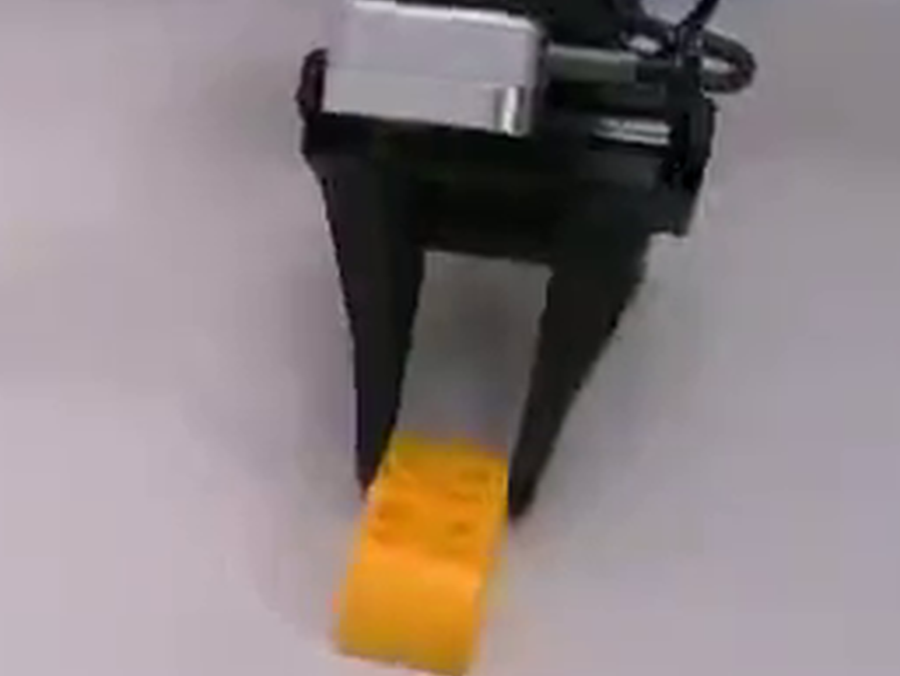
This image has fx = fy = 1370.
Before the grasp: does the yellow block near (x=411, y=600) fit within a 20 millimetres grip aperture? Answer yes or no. No
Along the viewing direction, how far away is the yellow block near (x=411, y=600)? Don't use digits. Three hundred eight millimetres
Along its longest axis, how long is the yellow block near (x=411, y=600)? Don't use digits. Fifty-three millimetres
